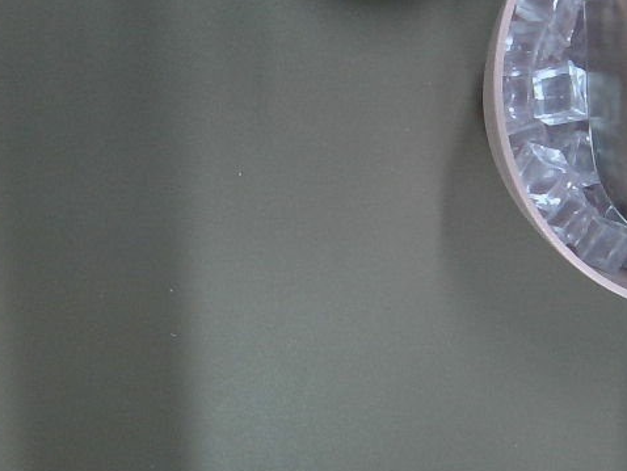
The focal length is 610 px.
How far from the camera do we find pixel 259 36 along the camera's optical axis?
1.060 feet

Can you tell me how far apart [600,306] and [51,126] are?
1.050 ft

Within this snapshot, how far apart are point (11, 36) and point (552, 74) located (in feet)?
0.89

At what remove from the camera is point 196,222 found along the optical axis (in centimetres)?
33.2

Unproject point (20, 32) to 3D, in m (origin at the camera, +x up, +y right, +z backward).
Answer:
(0.105, -0.151, -0.318)

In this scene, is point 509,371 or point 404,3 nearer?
point 404,3

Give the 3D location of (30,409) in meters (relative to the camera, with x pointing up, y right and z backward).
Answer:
(-0.095, -0.153, -0.338)

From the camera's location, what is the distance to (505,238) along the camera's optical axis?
13.38 inches

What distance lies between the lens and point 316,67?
326mm

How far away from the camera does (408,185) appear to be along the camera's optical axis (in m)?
0.34

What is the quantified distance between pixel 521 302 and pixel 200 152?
19.9 cm

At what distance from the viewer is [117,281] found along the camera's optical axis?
33.3 centimetres

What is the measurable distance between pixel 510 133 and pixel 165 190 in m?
0.18

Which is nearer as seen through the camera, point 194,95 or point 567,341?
point 194,95

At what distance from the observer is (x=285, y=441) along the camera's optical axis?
346 millimetres

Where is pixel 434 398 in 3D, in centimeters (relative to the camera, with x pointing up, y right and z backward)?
(-9.4, 7.0, -34.8)

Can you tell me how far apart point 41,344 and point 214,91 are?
0.542 feet

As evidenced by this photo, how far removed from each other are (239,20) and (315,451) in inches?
9.54

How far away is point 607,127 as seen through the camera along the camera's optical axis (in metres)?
0.27

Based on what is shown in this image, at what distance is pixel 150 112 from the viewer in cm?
32.5

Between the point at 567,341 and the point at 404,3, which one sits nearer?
the point at 404,3
